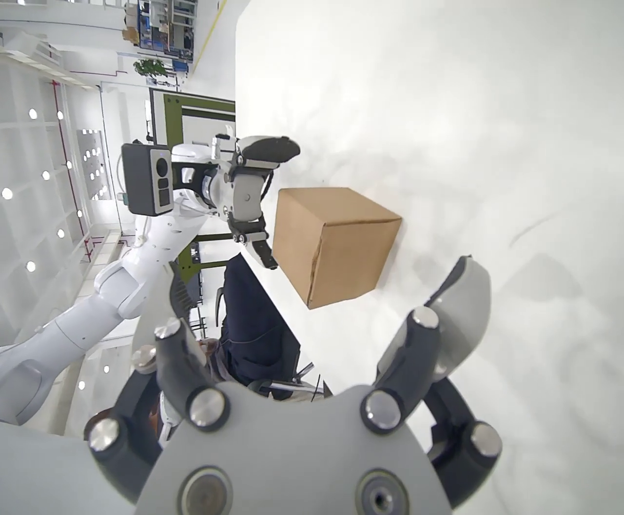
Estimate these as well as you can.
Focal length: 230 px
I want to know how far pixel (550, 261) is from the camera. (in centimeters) 11.3 cm
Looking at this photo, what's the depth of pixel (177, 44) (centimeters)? 450.0 cm
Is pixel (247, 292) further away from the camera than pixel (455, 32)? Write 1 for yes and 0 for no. 1
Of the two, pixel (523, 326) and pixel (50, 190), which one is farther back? pixel (50, 190)
